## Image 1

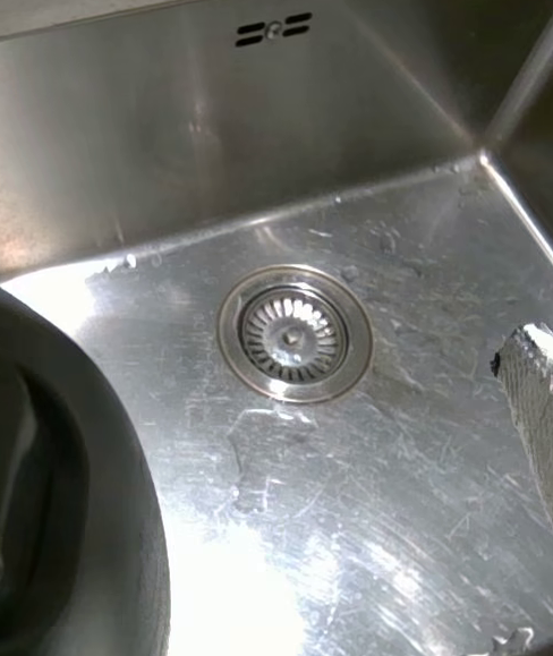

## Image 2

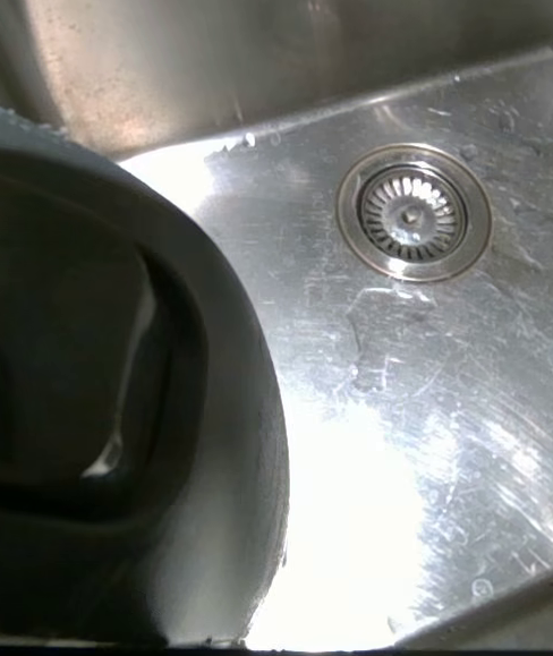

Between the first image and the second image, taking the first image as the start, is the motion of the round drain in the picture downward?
no
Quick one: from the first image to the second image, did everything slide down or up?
up
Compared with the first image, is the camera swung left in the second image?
yes
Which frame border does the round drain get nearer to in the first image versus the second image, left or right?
left
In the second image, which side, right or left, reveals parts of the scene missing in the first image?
left
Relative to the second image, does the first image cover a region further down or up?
up
